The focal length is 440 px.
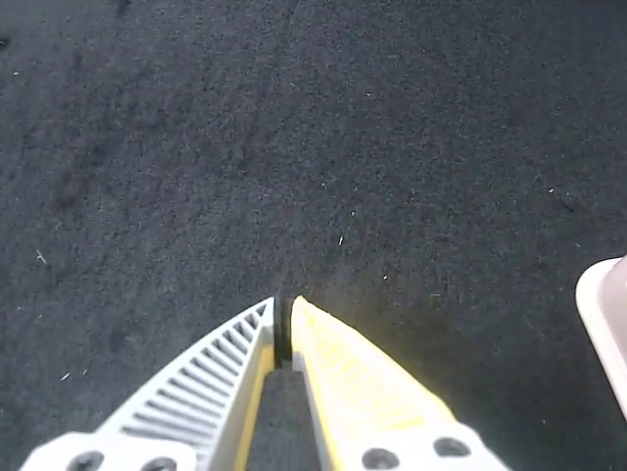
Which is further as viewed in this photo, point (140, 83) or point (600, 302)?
point (140, 83)

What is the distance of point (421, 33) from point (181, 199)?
0.148 metres

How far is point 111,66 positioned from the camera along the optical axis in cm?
23.3

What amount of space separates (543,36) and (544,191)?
0.293ft

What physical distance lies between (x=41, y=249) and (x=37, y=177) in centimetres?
3.8

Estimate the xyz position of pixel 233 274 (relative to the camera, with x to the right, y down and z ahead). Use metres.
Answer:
(-0.028, 0.018, 0.183)

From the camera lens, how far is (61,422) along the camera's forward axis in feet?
0.534

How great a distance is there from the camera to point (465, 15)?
23.3 centimetres

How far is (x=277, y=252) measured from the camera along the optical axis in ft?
0.610

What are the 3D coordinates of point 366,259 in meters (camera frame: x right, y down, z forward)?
(0.026, 0.012, 0.184)

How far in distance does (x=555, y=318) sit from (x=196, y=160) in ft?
0.539

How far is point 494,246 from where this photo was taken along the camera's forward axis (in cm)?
18.4

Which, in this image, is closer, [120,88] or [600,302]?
[600,302]

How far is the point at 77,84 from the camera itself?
229 millimetres

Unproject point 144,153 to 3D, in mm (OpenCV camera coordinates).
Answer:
(-74, -35, 209)

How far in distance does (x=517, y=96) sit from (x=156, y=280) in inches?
7.31

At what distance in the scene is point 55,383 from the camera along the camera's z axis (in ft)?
0.552

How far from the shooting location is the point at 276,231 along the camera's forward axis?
19.0 cm

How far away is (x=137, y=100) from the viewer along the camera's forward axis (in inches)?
8.75

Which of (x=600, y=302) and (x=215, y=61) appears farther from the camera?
(x=215, y=61)

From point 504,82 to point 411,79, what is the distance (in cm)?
4.4
